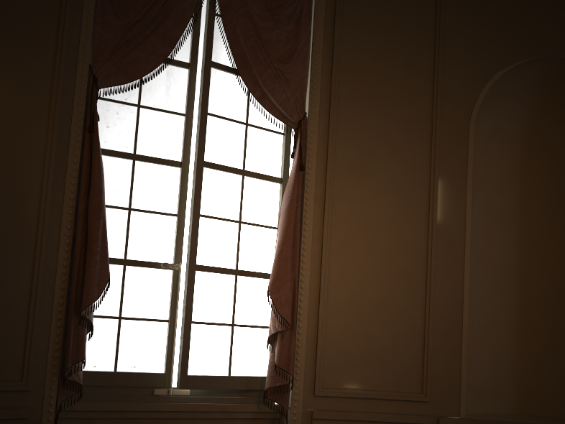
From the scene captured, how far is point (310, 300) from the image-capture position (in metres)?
3.79

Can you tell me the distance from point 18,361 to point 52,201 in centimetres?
82

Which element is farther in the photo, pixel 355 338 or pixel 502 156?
pixel 502 156

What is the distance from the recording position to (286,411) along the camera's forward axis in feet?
12.0

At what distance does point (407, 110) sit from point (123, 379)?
93.4 inches

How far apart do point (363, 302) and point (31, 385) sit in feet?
6.23

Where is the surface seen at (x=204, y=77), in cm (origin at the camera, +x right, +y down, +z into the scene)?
(-47, -80, 390)

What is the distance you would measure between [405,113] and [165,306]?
1.90 metres

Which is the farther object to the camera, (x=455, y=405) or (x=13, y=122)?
(x=455, y=405)

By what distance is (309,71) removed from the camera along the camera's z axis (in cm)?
416

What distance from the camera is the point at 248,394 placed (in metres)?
3.82

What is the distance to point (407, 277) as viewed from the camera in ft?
12.7

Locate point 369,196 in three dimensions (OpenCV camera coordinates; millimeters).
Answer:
(541, -94, 3956)

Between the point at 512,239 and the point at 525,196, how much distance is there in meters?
0.31

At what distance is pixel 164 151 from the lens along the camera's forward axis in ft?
12.7

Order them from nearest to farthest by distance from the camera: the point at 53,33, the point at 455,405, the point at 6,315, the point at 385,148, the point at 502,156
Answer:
the point at 6,315, the point at 53,33, the point at 455,405, the point at 385,148, the point at 502,156

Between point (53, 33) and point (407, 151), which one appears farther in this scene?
point (407, 151)

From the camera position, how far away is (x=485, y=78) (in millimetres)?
4089

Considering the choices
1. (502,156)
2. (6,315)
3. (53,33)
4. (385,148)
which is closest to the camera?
(6,315)

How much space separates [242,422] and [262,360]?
0.40 m

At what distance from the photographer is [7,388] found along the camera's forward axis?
302 cm

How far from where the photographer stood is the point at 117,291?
11.9 feet

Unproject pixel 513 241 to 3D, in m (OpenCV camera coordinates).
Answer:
(1.56, 0.20, 4.27)
